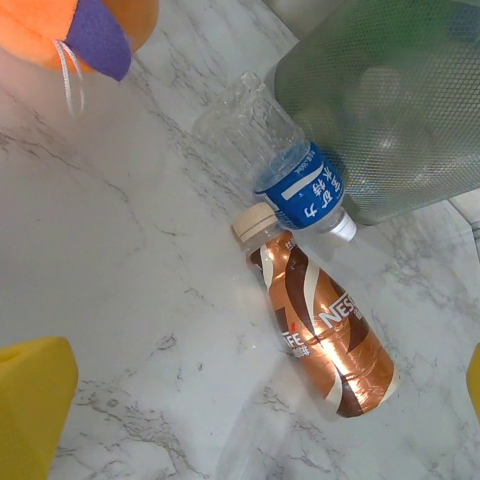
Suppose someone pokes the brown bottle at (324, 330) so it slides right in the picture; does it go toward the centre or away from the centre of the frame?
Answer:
away from the centre
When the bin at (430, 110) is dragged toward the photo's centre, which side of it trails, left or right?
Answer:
right
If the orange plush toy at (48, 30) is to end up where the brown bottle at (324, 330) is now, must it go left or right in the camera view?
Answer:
right
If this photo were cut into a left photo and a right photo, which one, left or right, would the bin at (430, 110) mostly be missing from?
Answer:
left
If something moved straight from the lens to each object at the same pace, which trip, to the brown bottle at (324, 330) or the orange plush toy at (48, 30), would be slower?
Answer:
the brown bottle
